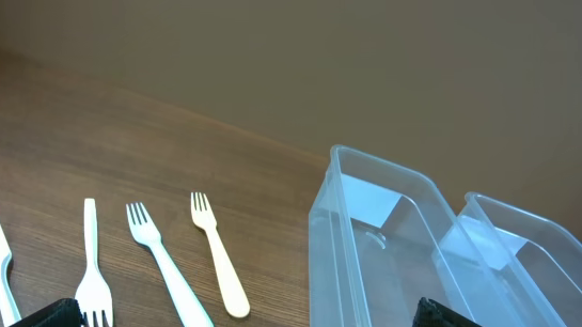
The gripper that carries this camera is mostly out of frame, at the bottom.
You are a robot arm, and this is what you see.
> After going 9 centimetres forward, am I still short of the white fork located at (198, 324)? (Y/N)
Y
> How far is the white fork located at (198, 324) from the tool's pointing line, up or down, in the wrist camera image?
Shift 13.9 centimetres down to line up.
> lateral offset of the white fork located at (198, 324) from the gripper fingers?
Around 4.1 centimetres left.
